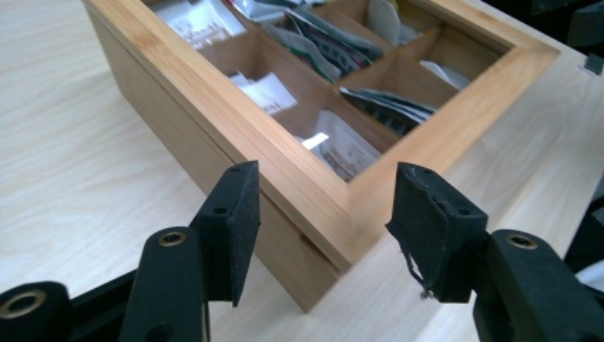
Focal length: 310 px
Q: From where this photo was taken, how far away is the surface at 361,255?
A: ~10.8 cm
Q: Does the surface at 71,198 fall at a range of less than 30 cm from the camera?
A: yep
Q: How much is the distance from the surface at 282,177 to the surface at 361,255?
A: ~4.2 cm
